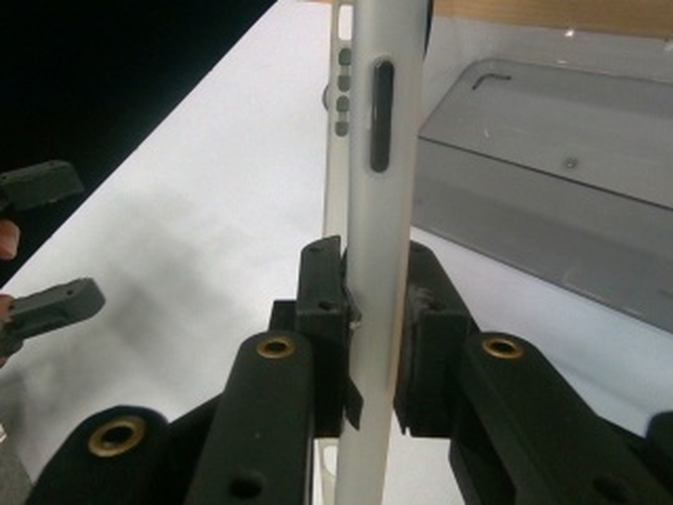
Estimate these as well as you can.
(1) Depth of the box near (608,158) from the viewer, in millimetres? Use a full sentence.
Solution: The camera sees the box near (608,158) at a depth of 294 millimetres.
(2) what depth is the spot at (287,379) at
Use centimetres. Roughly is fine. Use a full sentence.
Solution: The depth of the spot at (287,379) is 6 centimetres.
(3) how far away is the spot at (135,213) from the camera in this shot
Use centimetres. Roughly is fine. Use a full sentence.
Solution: The spot at (135,213) appears at a camera distance of 43 centimetres.
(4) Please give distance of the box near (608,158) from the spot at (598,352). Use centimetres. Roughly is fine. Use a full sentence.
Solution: The segment joining the box near (608,158) and the spot at (598,352) has a length of 13 centimetres.
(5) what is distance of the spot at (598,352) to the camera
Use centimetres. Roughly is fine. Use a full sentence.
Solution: From the viewpoint of this photo, the spot at (598,352) is 24 centimetres away.
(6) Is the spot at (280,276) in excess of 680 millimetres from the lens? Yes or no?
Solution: no
